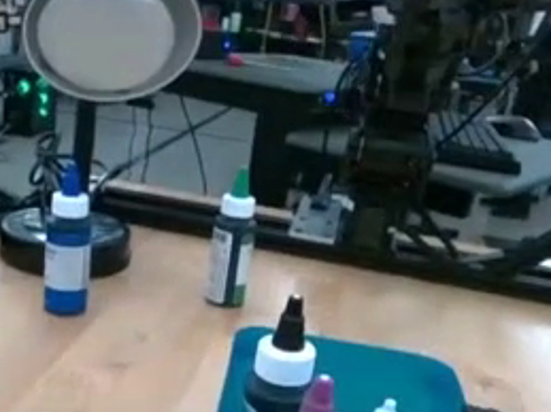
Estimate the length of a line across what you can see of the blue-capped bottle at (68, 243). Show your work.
True span ≈ 12.0 cm
Edge pixels: (68, 164), (68, 315)
Span in the image = 315 - 164 = 151 px
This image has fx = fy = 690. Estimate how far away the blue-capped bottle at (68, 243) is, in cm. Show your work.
Distance from the camera = focal length · true span / span in the image = 690 · 12.0 / 151 = 54.8 cm
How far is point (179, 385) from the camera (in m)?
0.483
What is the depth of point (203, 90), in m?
1.202
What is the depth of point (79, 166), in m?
0.586
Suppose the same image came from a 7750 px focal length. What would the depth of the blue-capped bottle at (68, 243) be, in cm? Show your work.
Distance from the camera = focal length · true span / span in the image = 7750 · 12.0 / 151 = 615.9 cm
